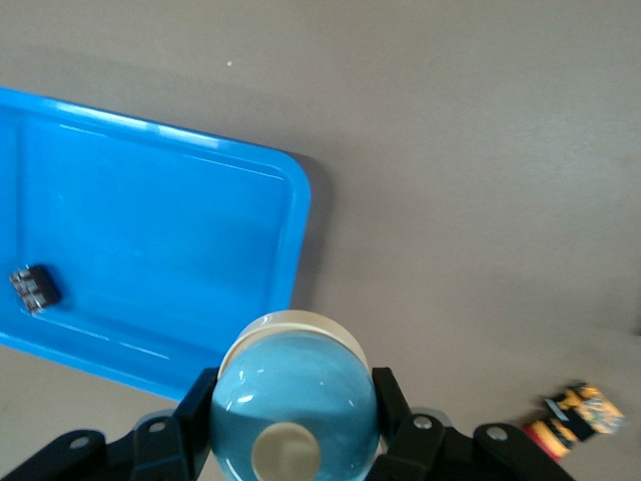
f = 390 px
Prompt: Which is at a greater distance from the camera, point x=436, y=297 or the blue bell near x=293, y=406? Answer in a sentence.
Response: I think point x=436, y=297.

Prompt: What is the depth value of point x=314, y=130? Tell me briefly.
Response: Depth: 33.2 centimetres.

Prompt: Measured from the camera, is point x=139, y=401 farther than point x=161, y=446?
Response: Yes.

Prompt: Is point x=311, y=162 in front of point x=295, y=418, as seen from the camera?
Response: No.

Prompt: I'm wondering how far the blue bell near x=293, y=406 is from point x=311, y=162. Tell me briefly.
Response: Estimated: 25.2 centimetres.

